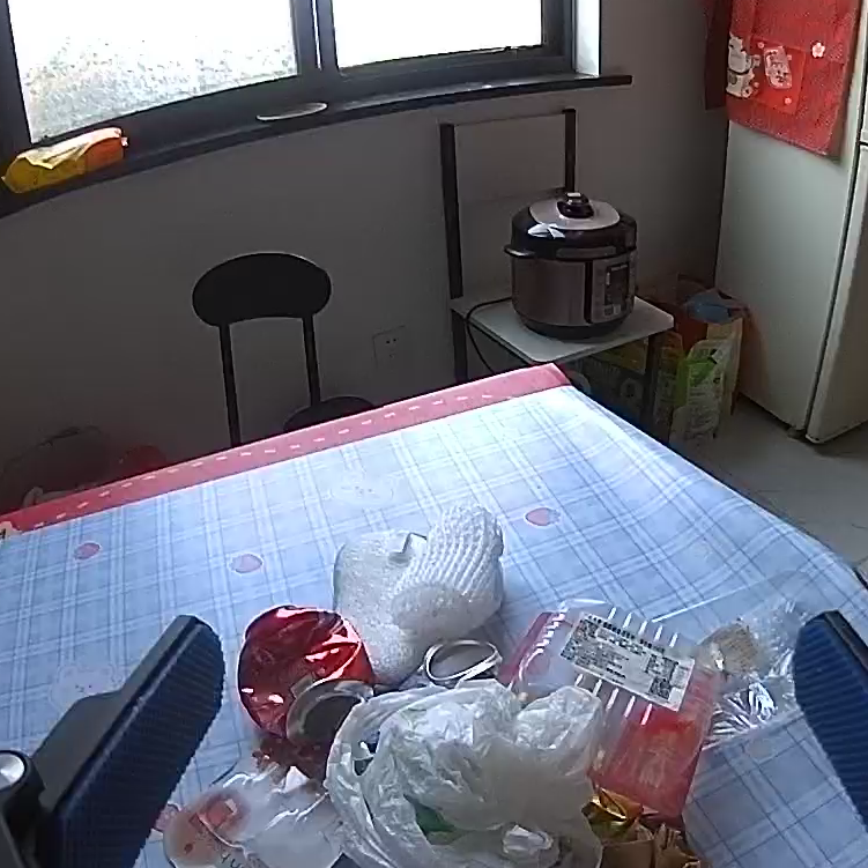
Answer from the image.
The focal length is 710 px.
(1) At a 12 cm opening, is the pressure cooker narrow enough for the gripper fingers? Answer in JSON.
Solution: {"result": false}
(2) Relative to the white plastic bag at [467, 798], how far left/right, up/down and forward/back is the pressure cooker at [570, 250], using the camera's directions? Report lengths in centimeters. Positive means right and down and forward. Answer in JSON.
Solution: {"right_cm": 14.1, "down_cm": -53.8, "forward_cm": 108.4}
